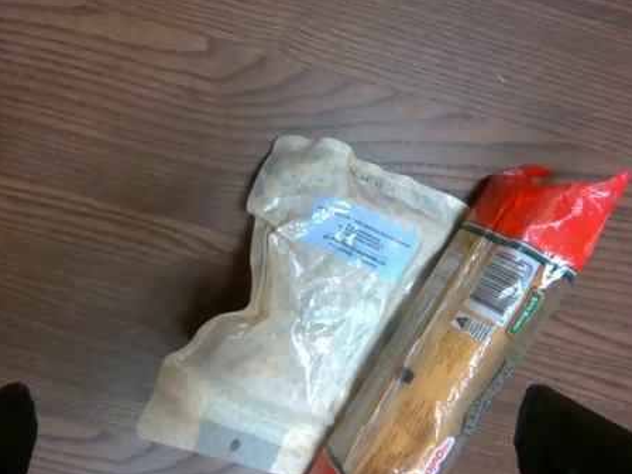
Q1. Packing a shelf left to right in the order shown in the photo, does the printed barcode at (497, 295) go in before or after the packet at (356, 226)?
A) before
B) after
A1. B) after

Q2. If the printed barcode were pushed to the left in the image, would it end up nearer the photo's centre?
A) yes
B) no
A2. A) yes

